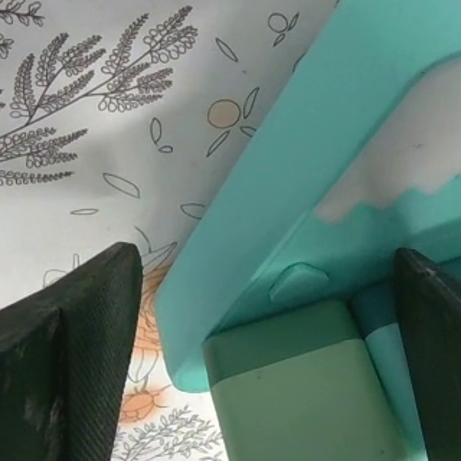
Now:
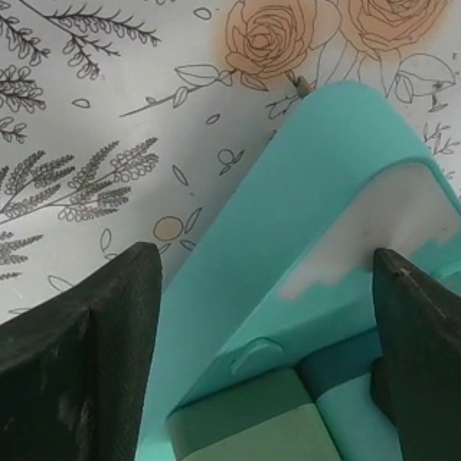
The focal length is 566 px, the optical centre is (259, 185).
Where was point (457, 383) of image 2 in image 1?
on the gripper
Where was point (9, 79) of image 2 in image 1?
out of view
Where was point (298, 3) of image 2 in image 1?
out of view
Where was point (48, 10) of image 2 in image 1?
out of view
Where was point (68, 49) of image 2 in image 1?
out of view
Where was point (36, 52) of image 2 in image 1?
out of view
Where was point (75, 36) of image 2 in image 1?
out of view
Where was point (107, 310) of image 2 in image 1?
on the gripper
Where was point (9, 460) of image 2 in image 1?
on the gripper
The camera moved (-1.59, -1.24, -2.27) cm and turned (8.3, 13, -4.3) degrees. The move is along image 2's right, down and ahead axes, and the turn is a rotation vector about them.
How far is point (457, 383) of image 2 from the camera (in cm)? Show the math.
Match in image 1: it moves with the camera, so can't triangulate
Estimated depth ≈ 8.0 cm
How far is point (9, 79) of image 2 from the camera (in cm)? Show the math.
Match in image 1: out of view, so can't triangulate
Estimated depth ≈ 13.1 cm
